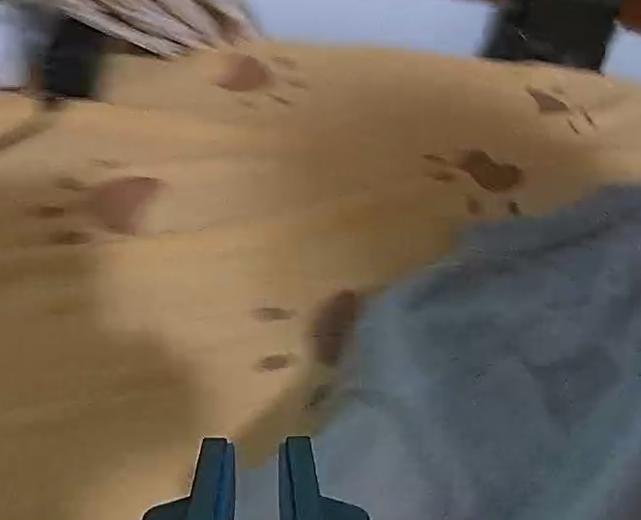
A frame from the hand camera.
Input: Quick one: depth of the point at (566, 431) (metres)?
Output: 0.228 m
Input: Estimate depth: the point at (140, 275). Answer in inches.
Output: 10.3 in
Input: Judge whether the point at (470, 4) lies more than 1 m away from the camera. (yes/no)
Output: no
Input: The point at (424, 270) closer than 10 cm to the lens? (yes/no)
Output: no
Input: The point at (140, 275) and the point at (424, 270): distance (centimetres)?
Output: 13.2 cm
